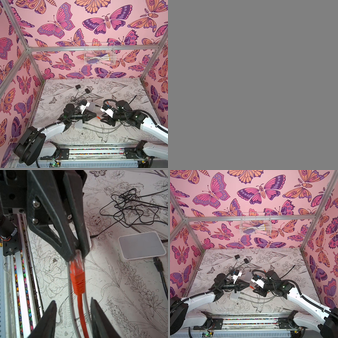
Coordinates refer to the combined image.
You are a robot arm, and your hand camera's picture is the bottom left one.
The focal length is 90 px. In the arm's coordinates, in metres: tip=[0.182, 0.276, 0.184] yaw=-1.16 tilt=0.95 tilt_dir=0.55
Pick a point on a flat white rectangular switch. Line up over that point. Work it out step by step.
Flat white rectangular switch: at (141, 245)
Where the gripper would land: (84, 303)
Gap right in the image ≈ 0.164 m
Gap up in the image ≈ 0.129 m
Image right, in the arm's axes = (cos(yaw), sin(yaw)) = (cos(-1.16), sin(-1.16)) = (0.399, -0.917)
Image up, in the arm's axes = (-sin(yaw), cos(yaw)) = (0.917, 0.399)
Move = gap right × image right + gap up × image up = 0.164 × (0.399, -0.917) + 0.129 × (0.917, 0.399) = (0.184, -0.099) m
Goal = tip + move = (0.182, 0.276) + (0.184, -0.099) = (0.366, 0.177) m
Length of the move = √(0.184² + (-0.099)²) = 0.209 m
Lined up to begin with (within 0.02 m)? 0.209 ≥ 0.02, so no
